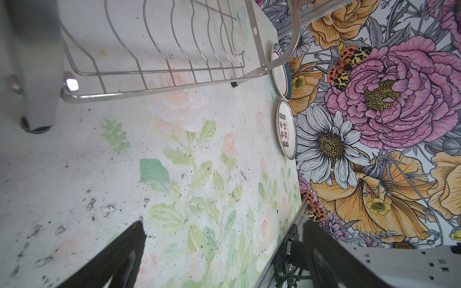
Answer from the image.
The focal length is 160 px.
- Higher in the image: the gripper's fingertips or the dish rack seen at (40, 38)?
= the dish rack seen at (40, 38)
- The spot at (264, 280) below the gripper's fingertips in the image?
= yes
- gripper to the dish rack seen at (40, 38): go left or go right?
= left
